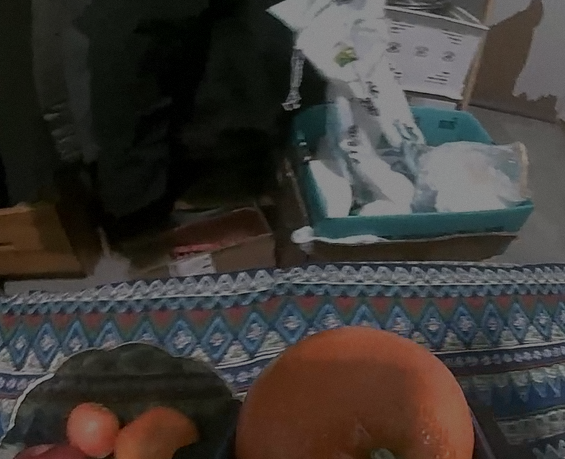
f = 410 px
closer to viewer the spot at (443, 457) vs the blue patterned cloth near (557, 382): The spot at (443, 457)
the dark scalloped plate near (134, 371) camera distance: 30.8 centimeters
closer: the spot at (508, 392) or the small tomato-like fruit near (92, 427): The small tomato-like fruit near (92, 427)
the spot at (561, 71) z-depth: 145.5 centimeters
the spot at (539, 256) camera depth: 99.0 centimeters
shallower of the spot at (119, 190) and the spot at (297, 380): The spot at (297, 380)
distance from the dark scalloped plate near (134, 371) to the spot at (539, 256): 108.0 centimeters
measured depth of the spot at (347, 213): 56.6 centimeters
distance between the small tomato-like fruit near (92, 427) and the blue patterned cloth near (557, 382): 45.1 centimeters
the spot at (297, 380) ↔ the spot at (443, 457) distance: 3.7 centimeters
